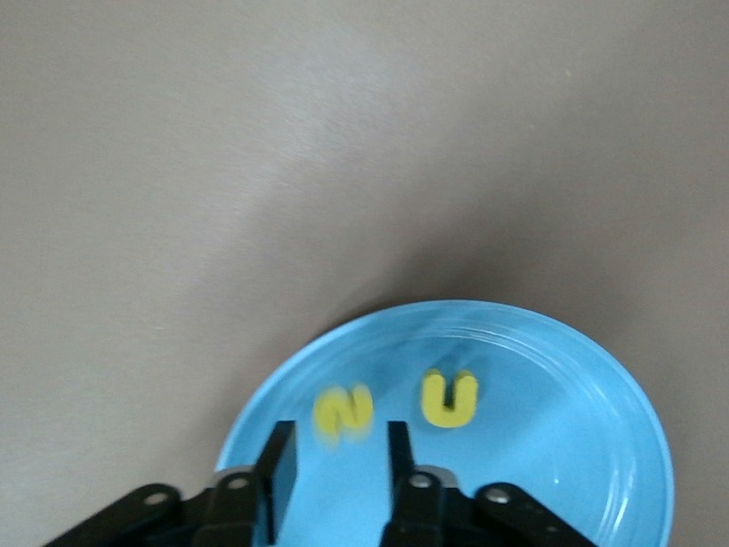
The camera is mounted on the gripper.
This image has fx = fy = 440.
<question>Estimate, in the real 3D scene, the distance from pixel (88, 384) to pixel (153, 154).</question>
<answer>Taking depth into account, pixel (88, 384) and pixel (153, 154) are 10.6 cm apart.</answer>
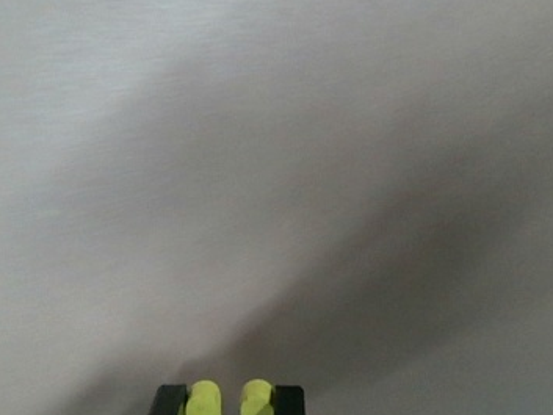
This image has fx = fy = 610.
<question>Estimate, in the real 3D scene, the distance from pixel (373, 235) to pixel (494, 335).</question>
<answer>Taking depth into account, pixel (373, 235) and pixel (494, 335) are 4.6 cm apart.</answer>
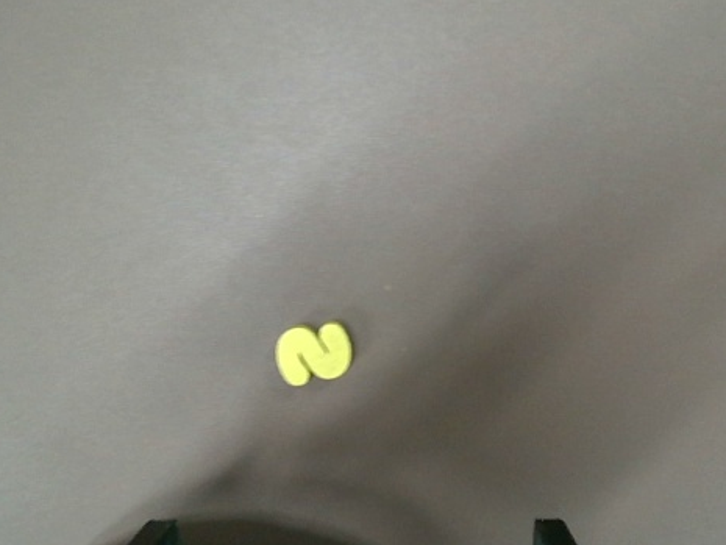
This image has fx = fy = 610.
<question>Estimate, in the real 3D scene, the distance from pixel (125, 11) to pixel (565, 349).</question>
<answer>Taking depth into account, pixel (125, 11) and pixel (565, 349) are 18.6 cm apart.</answer>
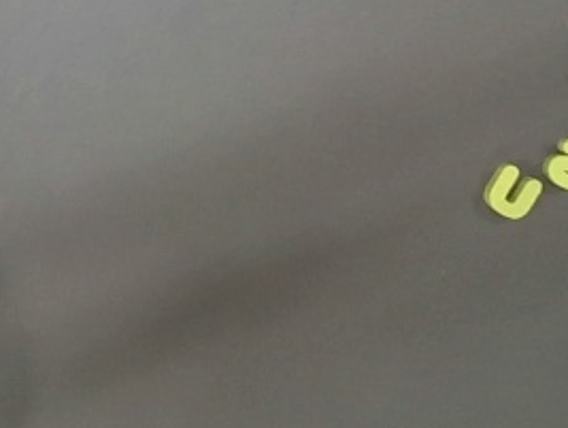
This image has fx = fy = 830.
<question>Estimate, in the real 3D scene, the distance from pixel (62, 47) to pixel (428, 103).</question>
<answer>Taking depth into account, pixel (62, 47) and pixel (428, 103) are 18.2 cm apart.</answer>
